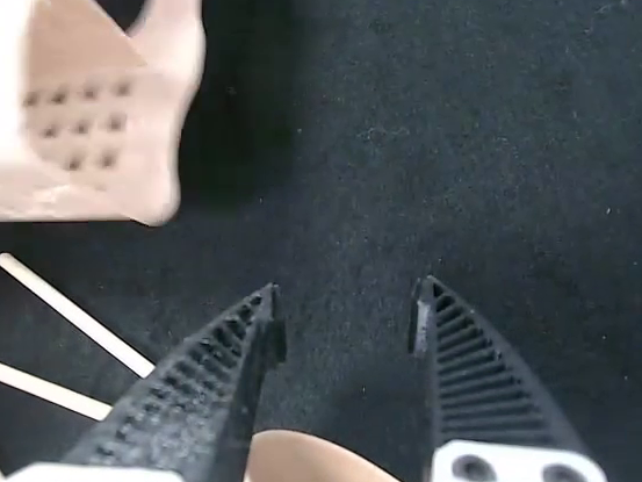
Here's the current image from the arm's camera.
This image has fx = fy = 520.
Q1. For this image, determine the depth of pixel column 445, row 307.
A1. 12.5 cm

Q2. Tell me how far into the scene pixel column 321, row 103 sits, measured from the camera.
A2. 22.7 cm

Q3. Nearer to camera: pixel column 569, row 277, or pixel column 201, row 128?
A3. pixel column 569, row 277

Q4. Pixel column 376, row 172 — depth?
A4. 21.3 cm

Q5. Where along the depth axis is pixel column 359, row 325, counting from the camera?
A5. 19.5 cm

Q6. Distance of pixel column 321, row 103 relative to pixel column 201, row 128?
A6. 5.3 cm

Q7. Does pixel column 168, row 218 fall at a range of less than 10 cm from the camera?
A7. no

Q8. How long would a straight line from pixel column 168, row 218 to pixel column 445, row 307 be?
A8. 13.6 cm

